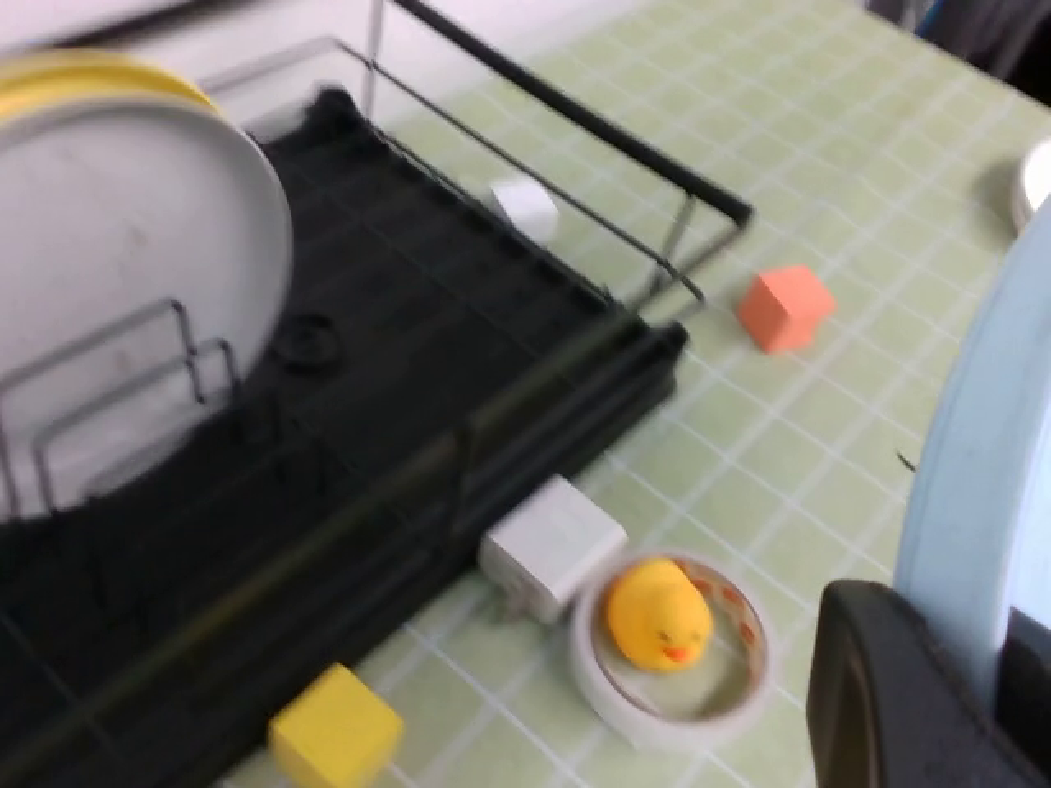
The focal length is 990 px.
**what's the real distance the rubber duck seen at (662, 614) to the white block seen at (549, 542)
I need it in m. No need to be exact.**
Roughly 0.06 m in a straight line.

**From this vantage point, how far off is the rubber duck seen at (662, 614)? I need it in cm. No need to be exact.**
About 45 cm.

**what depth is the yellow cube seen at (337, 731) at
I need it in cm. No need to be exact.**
39 cm or so.

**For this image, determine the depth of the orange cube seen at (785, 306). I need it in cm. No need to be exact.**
I'd estimate 60 cm.

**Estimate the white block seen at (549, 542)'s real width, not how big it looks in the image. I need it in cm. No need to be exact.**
I'd estimate 6 cm.

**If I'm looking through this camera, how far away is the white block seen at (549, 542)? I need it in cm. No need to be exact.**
The white block seen at (549, 542) sits about 46 cm away.

